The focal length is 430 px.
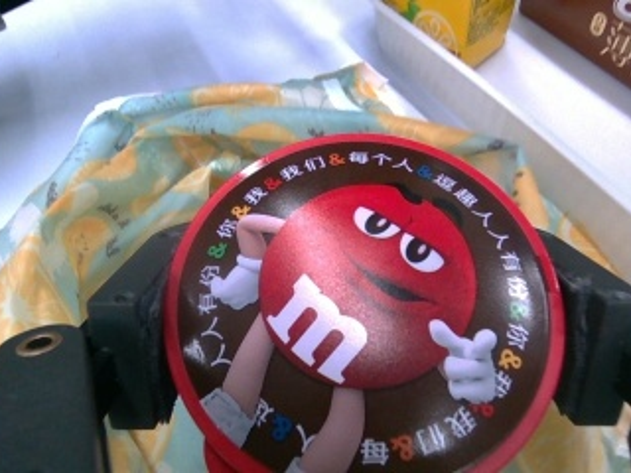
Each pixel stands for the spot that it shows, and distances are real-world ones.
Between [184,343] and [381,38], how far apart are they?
0.239 meters

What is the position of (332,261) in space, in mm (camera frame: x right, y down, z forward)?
(3, 4, 77)

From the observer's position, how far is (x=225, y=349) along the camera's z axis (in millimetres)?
72

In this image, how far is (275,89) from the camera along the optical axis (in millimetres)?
191

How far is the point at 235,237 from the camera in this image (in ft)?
0.263

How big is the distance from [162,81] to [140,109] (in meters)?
0.107

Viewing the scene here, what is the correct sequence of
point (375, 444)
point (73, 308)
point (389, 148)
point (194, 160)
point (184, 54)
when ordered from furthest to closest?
point (184, 54) > point (194, 160) > point (73, 308) > point (389, 148) > point (375, 444)

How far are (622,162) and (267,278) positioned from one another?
0.206 metres

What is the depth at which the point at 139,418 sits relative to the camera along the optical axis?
7.2 cm

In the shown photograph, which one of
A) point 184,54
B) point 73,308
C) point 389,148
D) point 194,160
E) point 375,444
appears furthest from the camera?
point 184,54

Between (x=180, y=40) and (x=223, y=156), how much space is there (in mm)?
181

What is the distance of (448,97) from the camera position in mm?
226

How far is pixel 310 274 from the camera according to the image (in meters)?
0.076

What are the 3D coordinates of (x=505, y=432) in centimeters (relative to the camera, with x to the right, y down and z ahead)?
(2.9, 3.0, 6.4)

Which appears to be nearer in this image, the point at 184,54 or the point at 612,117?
the point at 612,117

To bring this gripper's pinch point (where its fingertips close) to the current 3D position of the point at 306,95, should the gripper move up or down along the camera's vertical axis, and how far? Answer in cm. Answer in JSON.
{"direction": "up", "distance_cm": 6.8}

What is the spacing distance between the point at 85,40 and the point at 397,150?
370 millimetres

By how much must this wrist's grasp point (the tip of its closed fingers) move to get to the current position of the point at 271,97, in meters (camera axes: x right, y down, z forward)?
(-0.031, -0.068, 0.078)

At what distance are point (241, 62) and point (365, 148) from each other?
0.807ft

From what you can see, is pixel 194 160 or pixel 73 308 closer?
pixel 73 308

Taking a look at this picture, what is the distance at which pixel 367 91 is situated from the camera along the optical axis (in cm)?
21.6

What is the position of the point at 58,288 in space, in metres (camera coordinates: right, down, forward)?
(-0.099, 0.020, 0.166)

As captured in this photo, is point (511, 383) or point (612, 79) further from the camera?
point (612, 79)

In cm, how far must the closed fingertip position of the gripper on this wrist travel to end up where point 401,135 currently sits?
4.8

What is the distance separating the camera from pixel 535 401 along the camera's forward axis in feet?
0.216

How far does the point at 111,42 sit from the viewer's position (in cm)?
34.7

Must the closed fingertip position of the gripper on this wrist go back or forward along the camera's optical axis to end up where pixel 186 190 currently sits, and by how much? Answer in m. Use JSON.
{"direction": "forward", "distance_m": 0.081}
